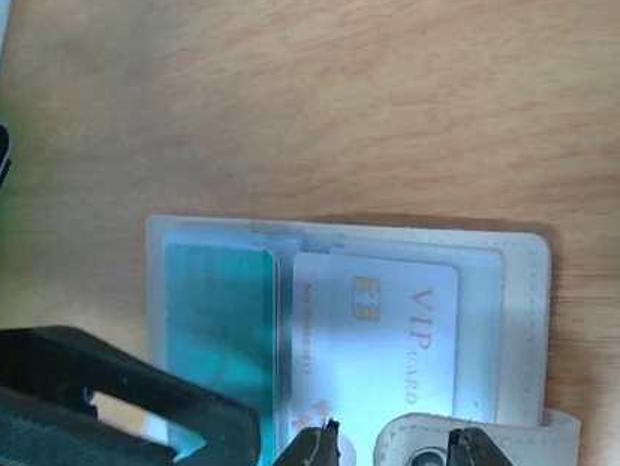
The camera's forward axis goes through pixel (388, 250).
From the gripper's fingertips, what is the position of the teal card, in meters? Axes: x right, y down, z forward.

(-0.055, -0.021, 0.096)

